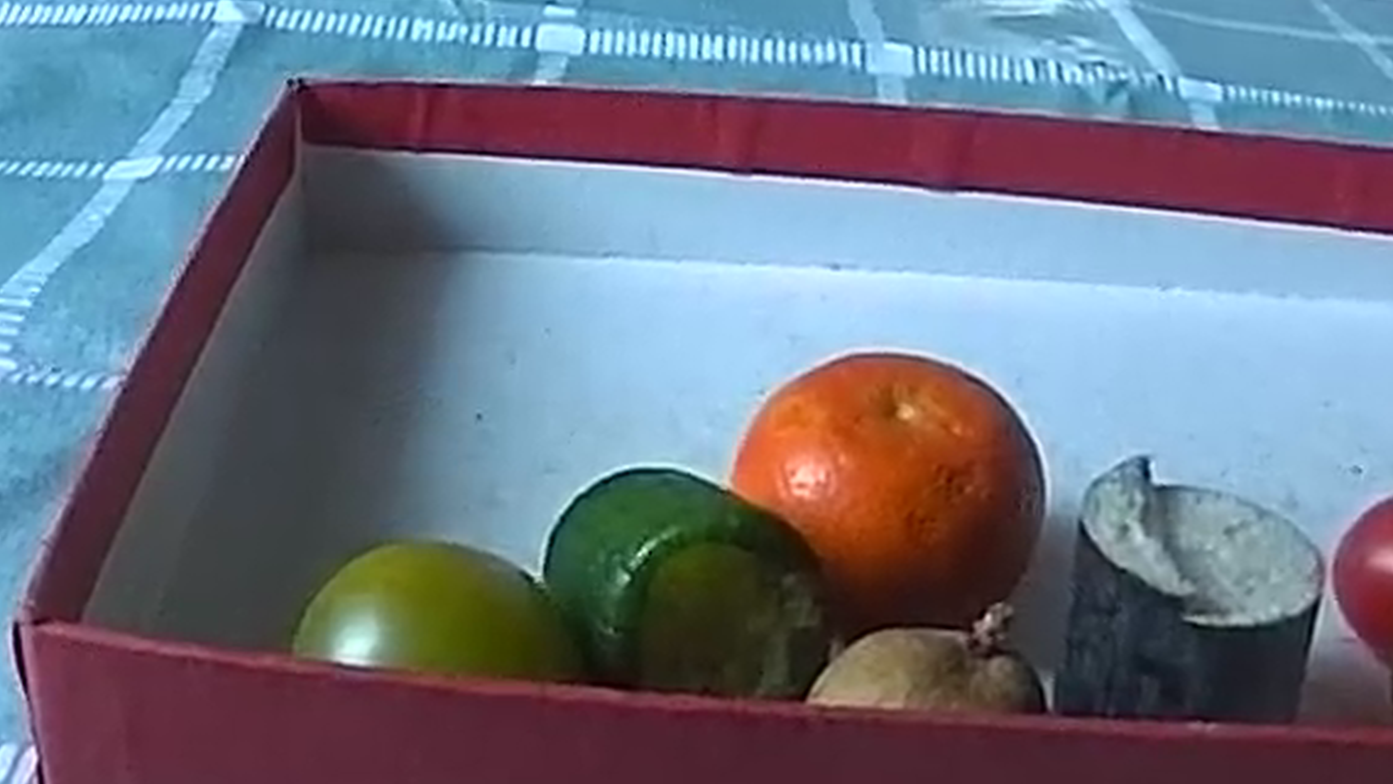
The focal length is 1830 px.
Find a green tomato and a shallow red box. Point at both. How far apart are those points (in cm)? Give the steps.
Green tomato: pixel (417, 601), depth ≈ 21.2 cm
Shallow red box: pixel (444, 305), depth ≈ 34.8 cm
Gap across the image ≈ 4.1 cm
Depth gap = 34.8 - 21.2 = 13.6 cm
Distance = √(gap across the image² + depth gap²) = √(4.1² + 13.6²) = 14.2 cm
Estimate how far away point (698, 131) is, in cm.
36.2
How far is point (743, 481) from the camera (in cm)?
25.3
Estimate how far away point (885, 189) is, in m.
0.359
